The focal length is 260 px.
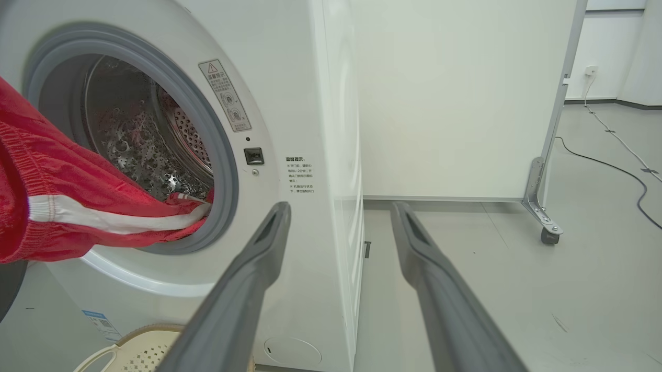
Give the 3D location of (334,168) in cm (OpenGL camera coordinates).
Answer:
(0.2, 1.7, -25.4)

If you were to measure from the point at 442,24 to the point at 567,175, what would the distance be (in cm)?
88.8

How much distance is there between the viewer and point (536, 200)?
0.77m

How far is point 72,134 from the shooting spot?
341 mm

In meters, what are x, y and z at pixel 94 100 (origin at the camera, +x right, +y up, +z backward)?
(-0.339, 0.123, -0.369)

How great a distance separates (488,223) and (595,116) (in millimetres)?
2348

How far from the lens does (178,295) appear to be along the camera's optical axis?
0.36m

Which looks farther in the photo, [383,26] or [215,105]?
[383,26]

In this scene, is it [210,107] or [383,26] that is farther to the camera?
[383,26]

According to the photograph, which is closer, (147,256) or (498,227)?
(147,256)

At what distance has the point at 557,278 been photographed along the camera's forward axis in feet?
1.84

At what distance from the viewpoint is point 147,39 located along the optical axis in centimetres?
23.1

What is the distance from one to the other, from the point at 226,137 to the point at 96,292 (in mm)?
376

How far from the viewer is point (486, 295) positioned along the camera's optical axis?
0.54 meters

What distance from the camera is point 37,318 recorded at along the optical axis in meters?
0.55

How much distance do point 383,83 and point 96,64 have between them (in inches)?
23.69

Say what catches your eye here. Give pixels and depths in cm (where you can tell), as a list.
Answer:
- black cable [613, 165]
- white partition panel [456, 102]: 71.0 cm
- machine [331, 102]: 24.2 cm

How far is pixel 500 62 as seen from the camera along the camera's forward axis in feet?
2.15
